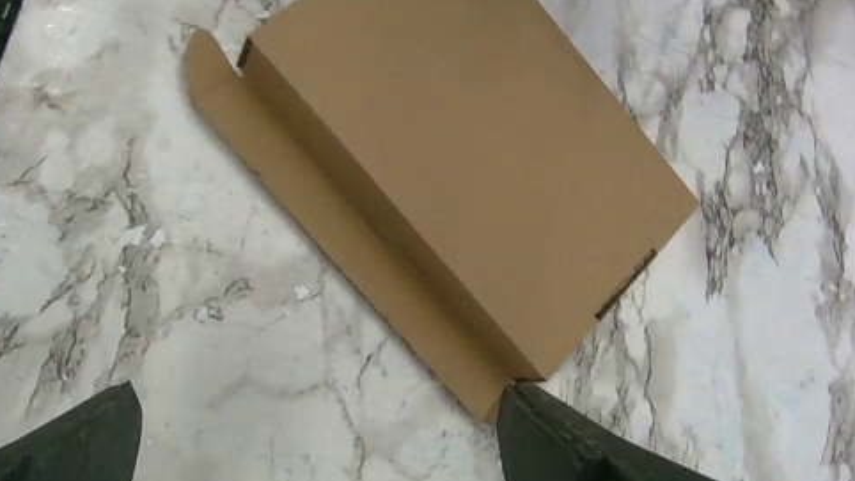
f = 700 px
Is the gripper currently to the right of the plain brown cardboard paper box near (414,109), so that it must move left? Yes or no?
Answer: No.
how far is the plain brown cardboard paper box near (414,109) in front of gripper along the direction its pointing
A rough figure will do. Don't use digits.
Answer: One hundred eighty-six millimetres.
